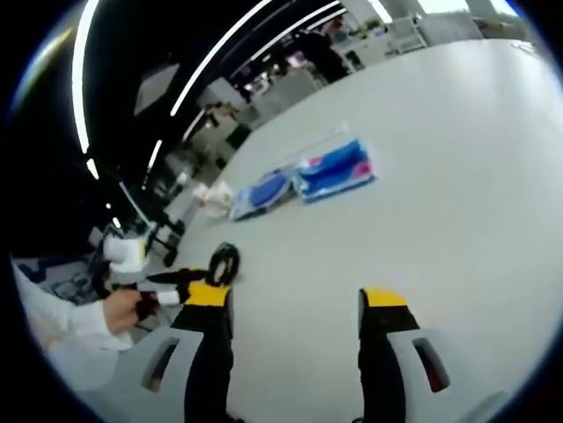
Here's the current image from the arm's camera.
Operator: How much distance separates the camera from the spot at x=281, y=336 (centimeters)? Roughly is fine. Number only.
Robot: 18
Operator: How far away does the spot at x=321, y=241 sit from the point where this was shot (centimeters)? Roughly is fine. Number only.
Robot: 24
Operator: What is the distance between the camera and the spot at x=141, y=248 (centimeters)? Roughly is fine. Number only.
Robot: 21
Operator: At what distance from the camera does the spot at x=259, y=169 appear (centimeters)? Roughly is fine. Number only.
Robot: 57
Operator: From this vantage point, how far off is the spot at x=365, y=223 (centimeters)? Roughly is fine. Number only.
Robot: 21
Operator: Does the camera see the spot at x=263, y=180 at a greater distance than the spot at x=401, y=263? Reply YES or NO.
Robot: YES
